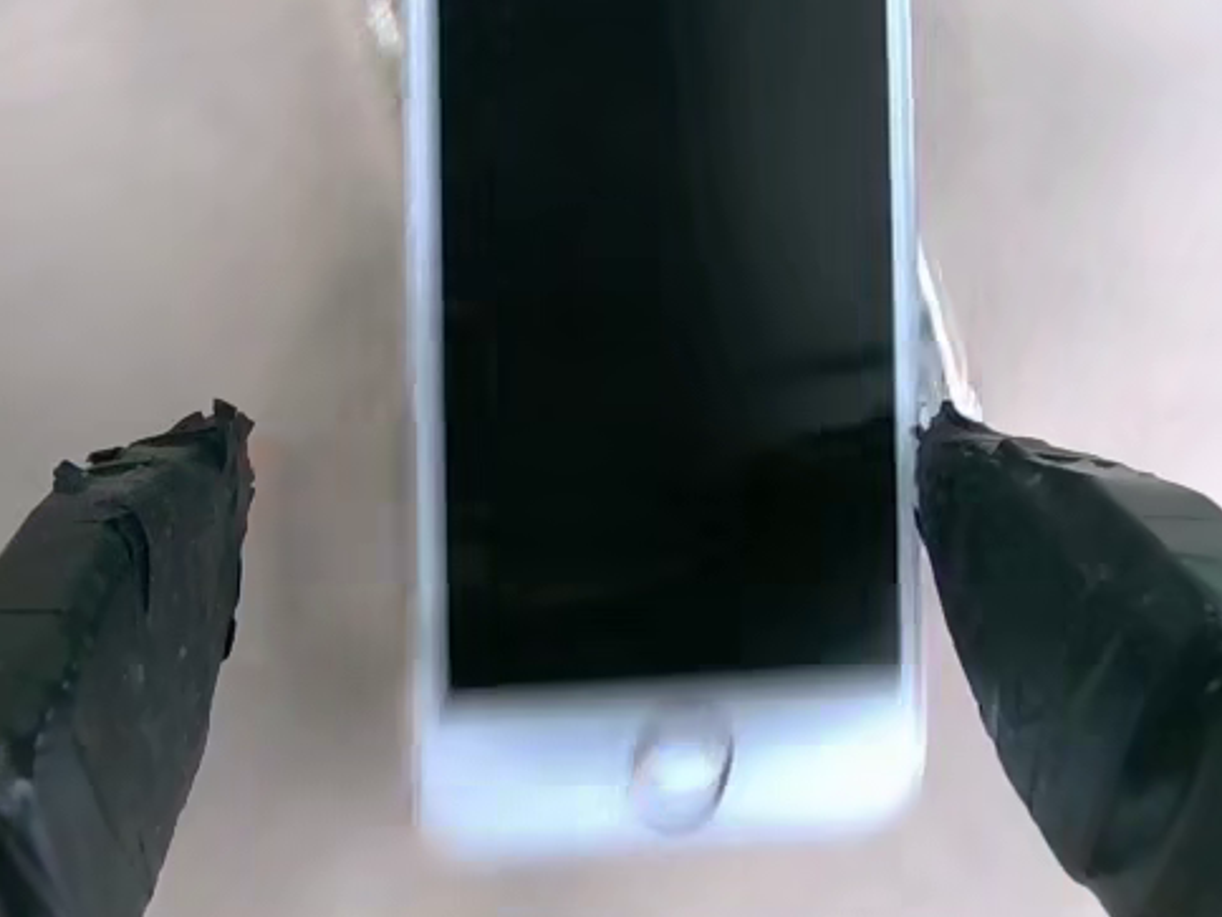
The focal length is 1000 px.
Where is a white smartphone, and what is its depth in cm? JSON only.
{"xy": [708, 647], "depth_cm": 9.9}
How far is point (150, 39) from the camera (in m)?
0.106
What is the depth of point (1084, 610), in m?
0.070
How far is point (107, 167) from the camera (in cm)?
10.5
